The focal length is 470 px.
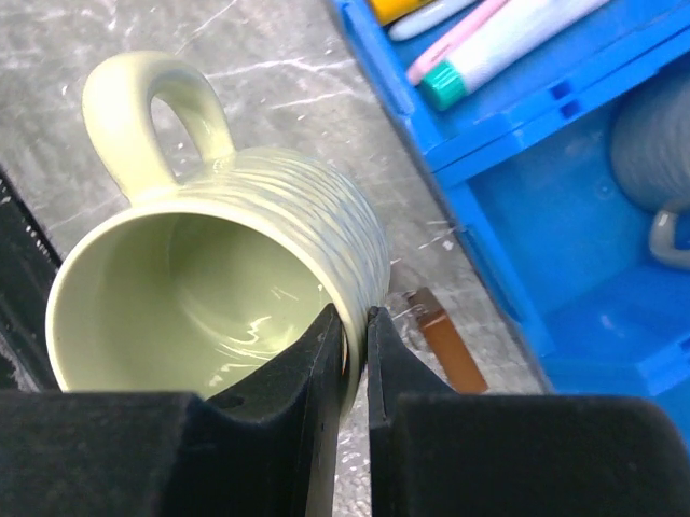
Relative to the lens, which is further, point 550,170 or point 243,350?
point 550,170

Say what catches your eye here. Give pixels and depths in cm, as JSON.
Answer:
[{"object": "pale green mug", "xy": [221, 291], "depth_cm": 19.3}]

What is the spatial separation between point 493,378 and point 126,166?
31.4 centimetres

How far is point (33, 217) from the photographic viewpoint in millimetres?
358

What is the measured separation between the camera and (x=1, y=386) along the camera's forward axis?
1.204 ft

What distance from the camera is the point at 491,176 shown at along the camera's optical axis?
33.7 centimetres

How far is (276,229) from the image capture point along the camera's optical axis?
0.120 metres

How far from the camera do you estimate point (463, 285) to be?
0.351m

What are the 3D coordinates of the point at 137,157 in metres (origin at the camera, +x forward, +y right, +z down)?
(0.127, -0.055, -0.027)

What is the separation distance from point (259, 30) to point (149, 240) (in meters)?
0.232

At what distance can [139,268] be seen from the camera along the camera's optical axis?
0.162 m

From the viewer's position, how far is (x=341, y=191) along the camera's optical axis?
167 millimetres

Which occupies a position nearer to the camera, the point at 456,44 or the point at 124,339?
the point at 124,339

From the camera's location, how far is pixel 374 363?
0.315 feet

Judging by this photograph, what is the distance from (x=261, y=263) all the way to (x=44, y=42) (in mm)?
278

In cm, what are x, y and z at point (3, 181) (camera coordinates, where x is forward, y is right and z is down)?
(35.2, -24.7, -5.6)

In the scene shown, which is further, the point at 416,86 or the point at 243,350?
the point at 416,86

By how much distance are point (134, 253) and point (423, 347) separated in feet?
0.715
